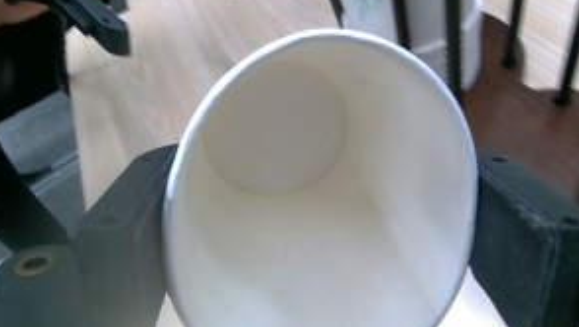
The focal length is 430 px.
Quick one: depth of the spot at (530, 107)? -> The depth of the spot at (530, 107) is 22.6 cm.
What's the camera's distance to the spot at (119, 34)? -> The scene depth at the spot at (119, 34) is 20.4 cm.
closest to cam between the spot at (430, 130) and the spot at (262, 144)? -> When the spot at (430, 130) and the spot at (262, 144) are compared by distance to the camera, the closer is the spot at (430, 130).
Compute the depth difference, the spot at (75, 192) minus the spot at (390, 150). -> The distance from the camera to the spot at (75, 192) exceeds that to the spot at (390, 150) by 119.8 cm.
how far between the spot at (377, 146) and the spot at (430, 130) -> The real-world distance between the spot at (377, 146) and the spot at (430, 130) is approximately 3.6 cm.
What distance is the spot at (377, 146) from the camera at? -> From the lens, the spot at (377, 146) is about 12.7 cm away.
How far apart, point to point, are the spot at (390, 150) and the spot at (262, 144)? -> Taking depth into account, the spot at (390, 150) and the spot at (262, 144) are 5.2 cm apart.
